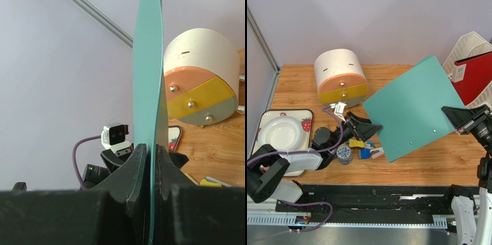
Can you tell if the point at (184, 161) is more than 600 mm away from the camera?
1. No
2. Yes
1.
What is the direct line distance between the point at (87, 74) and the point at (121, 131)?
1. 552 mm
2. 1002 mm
1.
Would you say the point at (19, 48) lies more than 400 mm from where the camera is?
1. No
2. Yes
2.
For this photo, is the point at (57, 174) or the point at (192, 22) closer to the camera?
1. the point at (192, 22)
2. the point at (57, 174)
1.
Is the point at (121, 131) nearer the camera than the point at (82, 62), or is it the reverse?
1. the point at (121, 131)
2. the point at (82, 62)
1.
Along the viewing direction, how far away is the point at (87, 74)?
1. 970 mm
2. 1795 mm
1.
